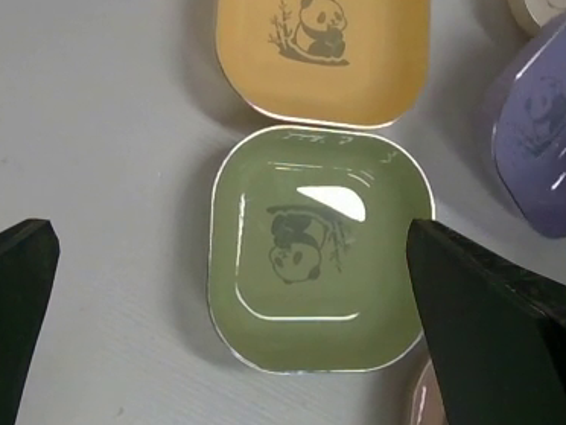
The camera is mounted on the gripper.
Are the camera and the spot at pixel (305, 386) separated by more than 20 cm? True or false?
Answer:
true
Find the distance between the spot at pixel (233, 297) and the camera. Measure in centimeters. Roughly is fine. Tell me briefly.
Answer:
The spot at pixel (233, 297) appears at a camera distance of 37 cm.
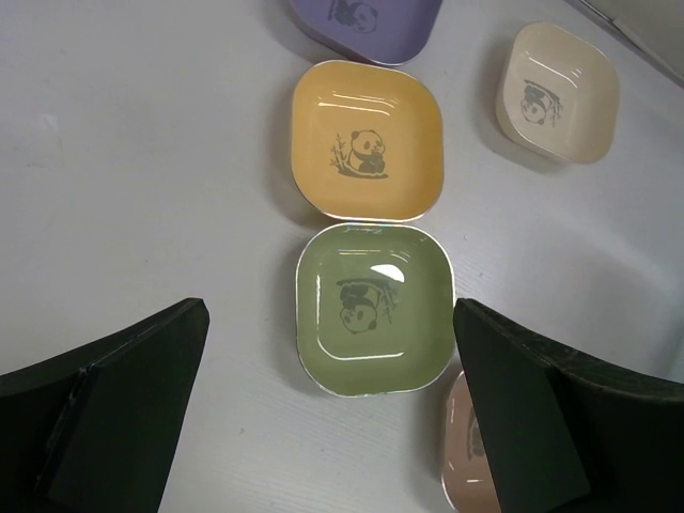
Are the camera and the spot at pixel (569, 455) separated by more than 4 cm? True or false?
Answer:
true
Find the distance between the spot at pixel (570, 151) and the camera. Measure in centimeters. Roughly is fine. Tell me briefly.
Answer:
The spot at pixel (570, 151) appears at a camera distance of 47 cm.
